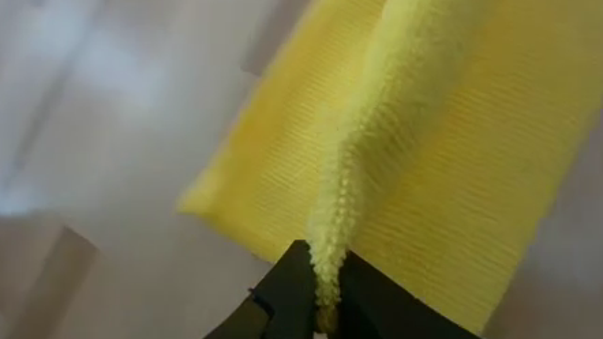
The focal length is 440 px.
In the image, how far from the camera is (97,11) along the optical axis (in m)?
0.218

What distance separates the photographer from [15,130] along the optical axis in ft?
0.715

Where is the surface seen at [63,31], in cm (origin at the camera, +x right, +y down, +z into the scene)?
(-12.3, -7.1, 22.3)

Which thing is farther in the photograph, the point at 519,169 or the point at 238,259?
the point at 238,259

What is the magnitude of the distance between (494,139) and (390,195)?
0.037 metres

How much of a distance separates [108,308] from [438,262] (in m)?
0.132

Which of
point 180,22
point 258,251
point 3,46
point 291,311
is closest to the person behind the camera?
point 291,311

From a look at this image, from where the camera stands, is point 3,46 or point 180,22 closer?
point 180,22

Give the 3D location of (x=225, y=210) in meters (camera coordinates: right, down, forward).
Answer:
(-0.028, 0.015, 0.161)

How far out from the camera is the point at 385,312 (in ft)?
0.227

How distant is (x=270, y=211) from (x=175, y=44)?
0.095 meters

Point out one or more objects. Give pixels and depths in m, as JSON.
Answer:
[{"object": "yellow towel", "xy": [330, 241], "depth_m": 0.097}]

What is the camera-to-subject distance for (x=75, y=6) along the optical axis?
0.735 ft

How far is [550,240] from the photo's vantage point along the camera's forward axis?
0.440 feet

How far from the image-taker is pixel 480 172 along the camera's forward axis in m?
0.138

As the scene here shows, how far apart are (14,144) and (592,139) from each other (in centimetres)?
24.7

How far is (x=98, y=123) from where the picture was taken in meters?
0.201

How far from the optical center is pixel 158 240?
0.579 feet
